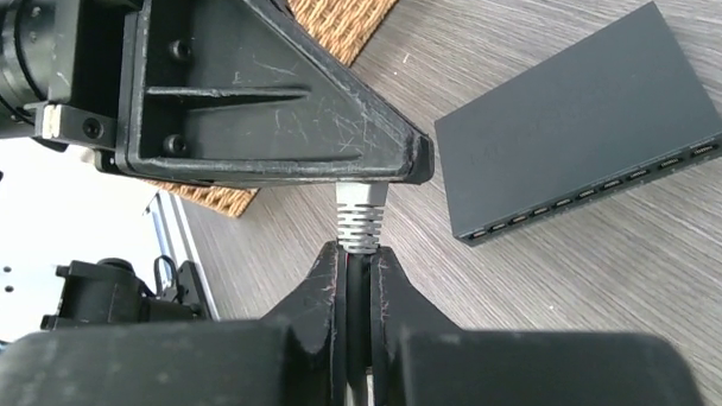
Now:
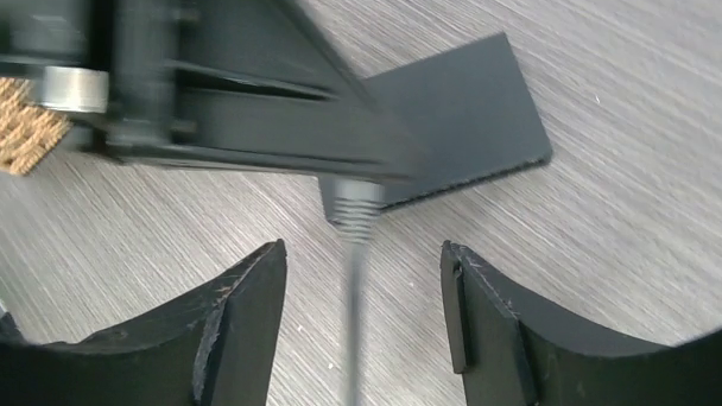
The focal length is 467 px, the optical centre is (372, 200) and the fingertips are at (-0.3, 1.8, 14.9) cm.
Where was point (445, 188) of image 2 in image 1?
[586, 193]
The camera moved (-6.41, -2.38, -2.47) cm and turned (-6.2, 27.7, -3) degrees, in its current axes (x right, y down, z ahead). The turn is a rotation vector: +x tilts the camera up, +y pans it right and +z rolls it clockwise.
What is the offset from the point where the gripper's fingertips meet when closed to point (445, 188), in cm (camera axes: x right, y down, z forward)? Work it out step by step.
Match in image 1: (586, 193)
Lens distortion: small
With the camera's turn undone = (586, 193) rotated by (6.2, -27.7, 3) degrees = (349, 149)
Shift in x = 349 - 445 = -96 px
Pixels from centre = 349 - 372 = -23 px
Depth = (focal length * move right - pixels from centre * move ahead) / shift = (467 * (-6.41) - (-23) * (-2.47)) / (-96) = (-2993.47 - 56.81) / (-96) = -3050.28 / (-96) = 31.8 cm
Right of the camera = (x - centre x) * depth / focal length = (445 - 372) * 31.8 / 467 = 5.0 cm
Down from the camera = (y - centre y) * depth / focal length = (188 - 200) * 31.8 / 467 = -0.8 cm
From the fingertips = (right, down, depth) - fingertips = (5.0, -0.8, 31.8) - (-0.3, 1.8, 14.9) = (5.3, -2.6, 16.9) cm
Is that point where the fingertips would close? no
